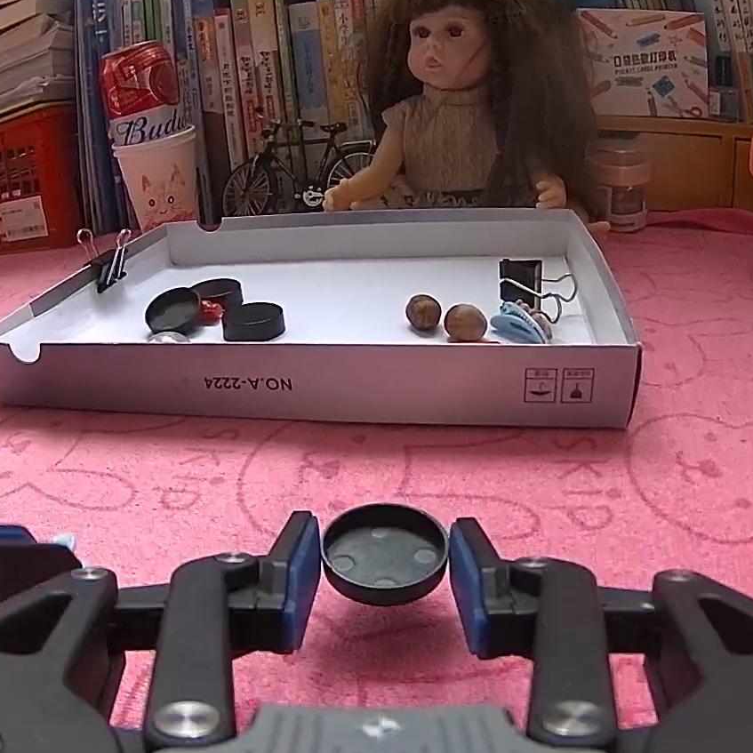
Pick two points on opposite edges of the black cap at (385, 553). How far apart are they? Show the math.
Real size: about 2.6 cm
Endpoints: (385, 504), (385, 606)
Size in pixels = 606 - 504 = 102 px
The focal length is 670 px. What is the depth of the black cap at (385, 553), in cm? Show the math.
Depth = focal length * real size / size in pixels = 670 * 2.6 / 102 = 17.1 cm
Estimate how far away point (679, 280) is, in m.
0.402
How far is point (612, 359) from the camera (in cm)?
23.6
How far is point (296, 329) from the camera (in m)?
0.356
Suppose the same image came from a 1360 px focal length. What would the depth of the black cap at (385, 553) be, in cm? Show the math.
Depth = focal length * real size / size in pixels = 1360 * 2.6 / 102 = 34.7 cm
